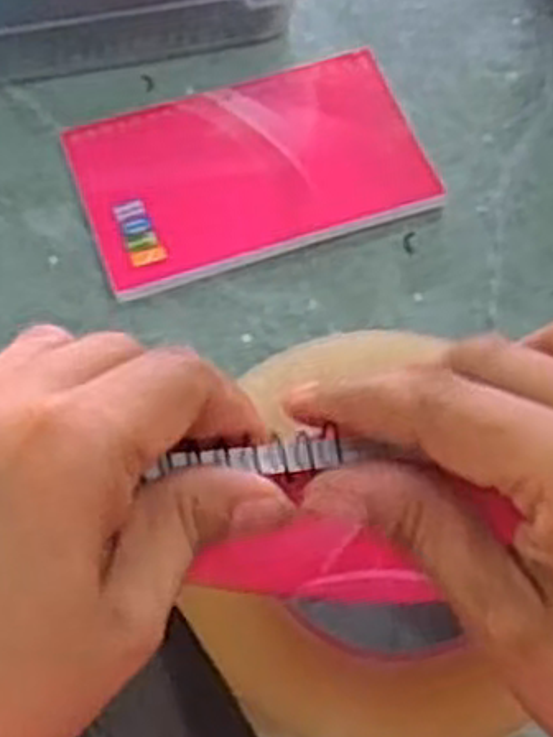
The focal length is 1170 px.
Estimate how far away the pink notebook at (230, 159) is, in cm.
45.9
